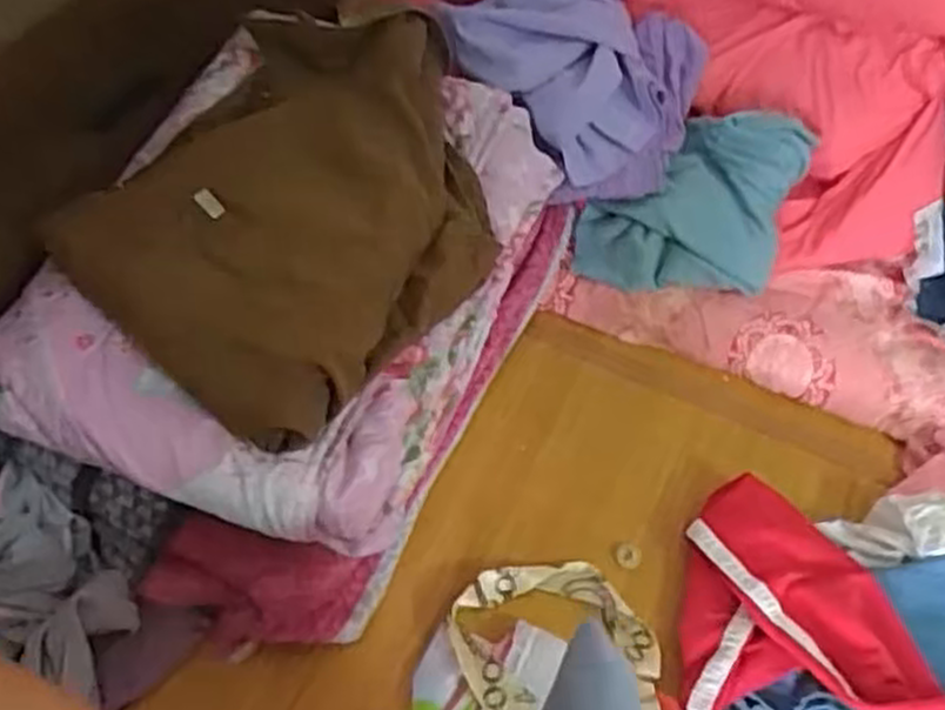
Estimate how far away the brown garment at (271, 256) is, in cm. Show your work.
Endpoints: (438, 29), (129, 338)
Actual span: about 37.2 cm
Span in the image = sqrt((438 - 129)^2 + (338 - 29)^2) = 437 px
Focal length: about 930 px
Depth = focal length * actual span / span in the image = 930 * 37.2 / 437 = 79.2 cm
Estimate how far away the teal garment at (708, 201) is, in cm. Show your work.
Endpoints: (572, 269), (816, 137)
Actual span: about 30.1 cm
Span in the image = sqrt((816 - 572)^2 + (269 - 137)^2) = 277 px
Depth = focal length * actual span / span in the image = 930 * 30.1 / 277 = 101.1 cm
